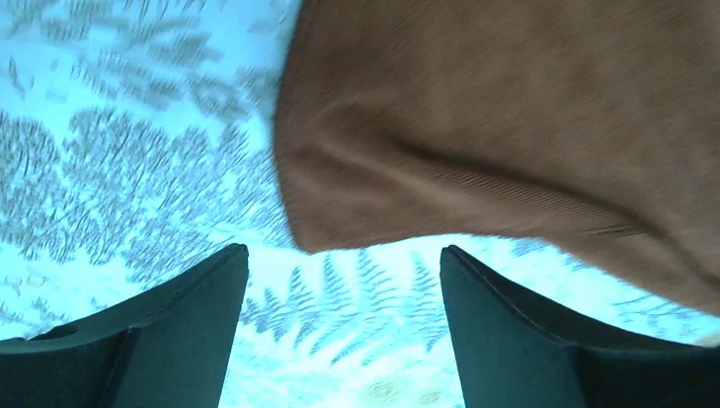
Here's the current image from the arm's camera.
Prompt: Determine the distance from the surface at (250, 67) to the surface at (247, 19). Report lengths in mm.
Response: around 18mm

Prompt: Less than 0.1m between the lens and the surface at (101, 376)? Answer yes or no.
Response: yes

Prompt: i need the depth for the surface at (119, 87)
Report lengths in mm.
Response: around 155mm

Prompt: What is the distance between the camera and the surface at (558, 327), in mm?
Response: around 78mm

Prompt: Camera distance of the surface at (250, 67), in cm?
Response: around 16.2cm

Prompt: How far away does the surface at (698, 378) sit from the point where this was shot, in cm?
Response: around 4.5cm

